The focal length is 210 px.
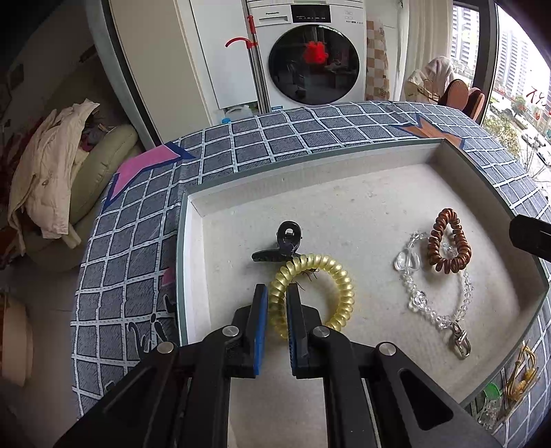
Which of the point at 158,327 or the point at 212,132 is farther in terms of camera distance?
the point at 212,132

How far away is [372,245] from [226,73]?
3.811ft

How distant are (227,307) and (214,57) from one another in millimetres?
1178

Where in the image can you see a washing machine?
(310, 52)

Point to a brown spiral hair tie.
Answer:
(448, 246)

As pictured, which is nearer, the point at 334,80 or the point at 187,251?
the point at 187,251

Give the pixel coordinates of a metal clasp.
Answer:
(461, 342)

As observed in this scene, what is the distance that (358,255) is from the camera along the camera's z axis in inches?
5.80

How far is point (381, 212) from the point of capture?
166 millimetres

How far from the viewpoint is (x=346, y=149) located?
0.575 ft

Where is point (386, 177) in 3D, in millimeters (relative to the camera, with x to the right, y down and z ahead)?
(110, -58, 189)

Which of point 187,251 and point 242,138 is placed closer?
point 187,251

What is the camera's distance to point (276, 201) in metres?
0.186

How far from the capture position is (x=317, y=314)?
0.322 feet

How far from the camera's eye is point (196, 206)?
0.582 ft

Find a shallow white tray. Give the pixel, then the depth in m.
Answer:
(310, 172), 0.181 m

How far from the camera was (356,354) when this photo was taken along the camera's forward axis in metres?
0.070

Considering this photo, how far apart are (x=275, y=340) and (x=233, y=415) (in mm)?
60

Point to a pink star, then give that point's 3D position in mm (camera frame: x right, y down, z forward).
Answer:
(145, 165), at (-212, -112, 279)

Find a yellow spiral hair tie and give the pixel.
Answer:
(331,276)

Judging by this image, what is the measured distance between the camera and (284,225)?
150 millimetres

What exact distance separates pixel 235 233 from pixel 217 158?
0.424 ft

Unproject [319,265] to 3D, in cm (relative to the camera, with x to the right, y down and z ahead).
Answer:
(2.6, 1.9, 12.9)
